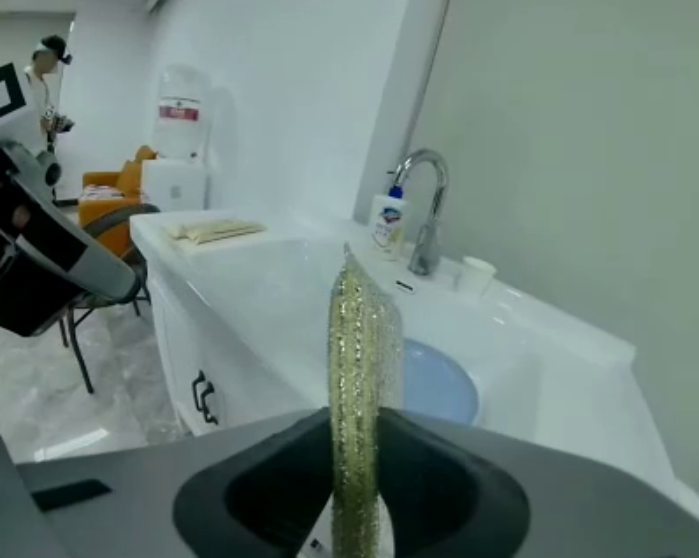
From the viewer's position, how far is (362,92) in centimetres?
64.1

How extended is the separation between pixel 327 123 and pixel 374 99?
17.6 cm

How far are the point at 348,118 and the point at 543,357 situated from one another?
75.3 centimetres

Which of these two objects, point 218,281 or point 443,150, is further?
point 443,150

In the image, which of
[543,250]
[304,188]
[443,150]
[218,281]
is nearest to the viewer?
[218,281]

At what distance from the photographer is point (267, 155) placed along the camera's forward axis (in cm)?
93.6

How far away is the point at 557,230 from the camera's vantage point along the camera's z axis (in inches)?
21.63

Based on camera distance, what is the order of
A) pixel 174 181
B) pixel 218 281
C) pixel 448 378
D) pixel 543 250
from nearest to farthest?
pixel 448 378 < pixel 218 281 < pixel 543 250 < pixel 174 181

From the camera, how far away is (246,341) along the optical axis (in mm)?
257

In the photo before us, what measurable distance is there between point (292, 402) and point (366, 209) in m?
0.65

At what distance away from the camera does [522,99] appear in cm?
52.6

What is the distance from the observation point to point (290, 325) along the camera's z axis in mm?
549

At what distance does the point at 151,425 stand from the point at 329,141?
3.934 ft

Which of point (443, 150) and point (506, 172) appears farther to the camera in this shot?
point (443, 150)

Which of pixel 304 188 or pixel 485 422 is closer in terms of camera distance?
pixel 485 422

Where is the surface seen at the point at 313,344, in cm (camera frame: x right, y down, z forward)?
(-7.3, 13.2, 52.1)

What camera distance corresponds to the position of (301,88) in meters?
0.77

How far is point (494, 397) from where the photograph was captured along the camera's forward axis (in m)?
0.41

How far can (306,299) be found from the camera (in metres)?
0.64

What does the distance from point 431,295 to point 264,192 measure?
30.48 inches

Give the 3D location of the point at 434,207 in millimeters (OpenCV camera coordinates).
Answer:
(180, -151, 533)

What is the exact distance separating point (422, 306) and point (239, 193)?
95.4cm

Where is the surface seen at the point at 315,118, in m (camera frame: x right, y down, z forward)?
(-0.112, -0.509, 0.761)
